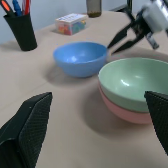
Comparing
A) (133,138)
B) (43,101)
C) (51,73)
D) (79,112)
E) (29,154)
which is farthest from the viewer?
(51,73)

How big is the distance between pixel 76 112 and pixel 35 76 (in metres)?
0.183

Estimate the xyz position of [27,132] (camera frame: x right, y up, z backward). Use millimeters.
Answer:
(-26, -22, -63)

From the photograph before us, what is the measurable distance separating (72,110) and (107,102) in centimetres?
8.5

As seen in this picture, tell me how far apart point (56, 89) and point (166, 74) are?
23.0 centimetres

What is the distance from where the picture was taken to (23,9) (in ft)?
1.543

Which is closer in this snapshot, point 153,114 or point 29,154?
point 29,154

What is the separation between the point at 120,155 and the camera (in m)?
0.193

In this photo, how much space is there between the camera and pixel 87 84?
0.323 m

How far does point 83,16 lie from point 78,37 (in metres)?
0.133

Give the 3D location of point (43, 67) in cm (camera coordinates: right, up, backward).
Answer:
(-12.0, 4.7, -41.5)

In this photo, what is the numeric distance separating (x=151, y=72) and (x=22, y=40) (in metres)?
0.450

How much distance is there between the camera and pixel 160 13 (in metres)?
0.238

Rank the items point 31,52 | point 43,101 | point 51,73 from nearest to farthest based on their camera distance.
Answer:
point 43,101 < point 51,73 < point 31,52

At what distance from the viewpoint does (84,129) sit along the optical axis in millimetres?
235

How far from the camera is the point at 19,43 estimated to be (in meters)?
0.517

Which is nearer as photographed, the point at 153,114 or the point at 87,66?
the point at 153,114

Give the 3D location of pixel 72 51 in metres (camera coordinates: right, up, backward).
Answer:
(-0.031, 0.090, -0.380)

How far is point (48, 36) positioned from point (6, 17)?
18.7 cm

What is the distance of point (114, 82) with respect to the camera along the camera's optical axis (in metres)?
0.272

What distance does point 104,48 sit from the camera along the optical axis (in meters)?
0.335

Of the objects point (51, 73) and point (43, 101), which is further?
point (51, 73)

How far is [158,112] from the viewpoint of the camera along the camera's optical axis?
84 millimetres
